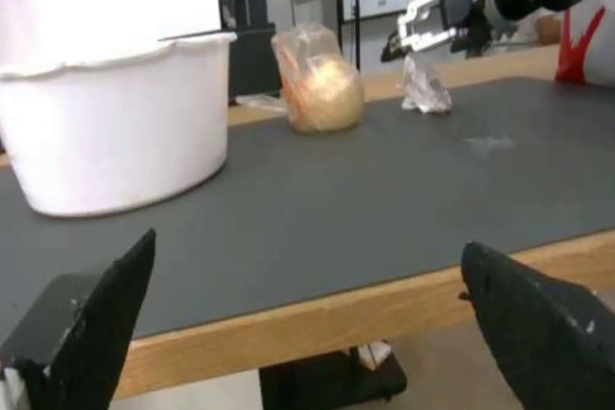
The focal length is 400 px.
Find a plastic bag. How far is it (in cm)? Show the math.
Position in the image: (322, 86)
Endpoints: (282, 86), (355, 68)
Apparent size = √((355 − 282)² + (86 − 68)²) = 75 px
Physical size ≈ 8.4 cm
Depth = focal length × physical size / apparent size = 400 × 8.4 / 75 = 44.8 cm
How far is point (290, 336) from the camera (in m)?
0.204
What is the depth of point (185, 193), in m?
0.345
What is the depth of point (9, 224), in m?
0.335
